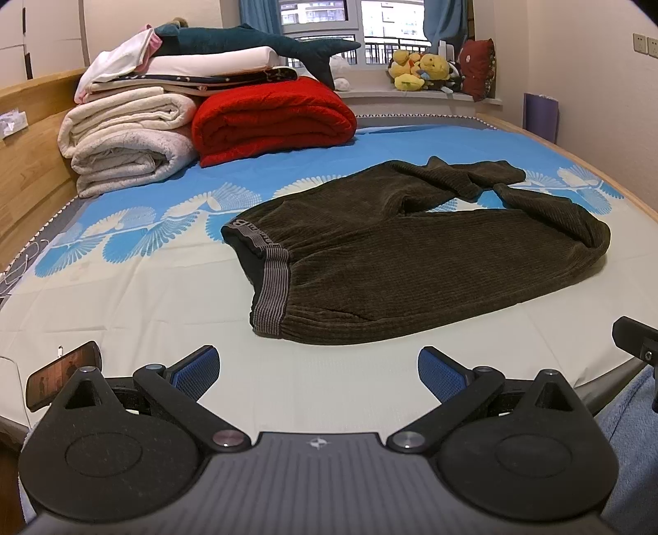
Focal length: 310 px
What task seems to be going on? Folding a pair of trousers
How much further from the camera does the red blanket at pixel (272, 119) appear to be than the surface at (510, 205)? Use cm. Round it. 35
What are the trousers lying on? They are lying on a bed covered with a white and blue patterned sheet.
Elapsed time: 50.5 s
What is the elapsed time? The elapsed time is 50.5 s.
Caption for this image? A robot gripper's view of a bedroom with clothing laid out in front of a pile of bedding.
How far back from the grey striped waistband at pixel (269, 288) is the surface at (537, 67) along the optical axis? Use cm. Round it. 70
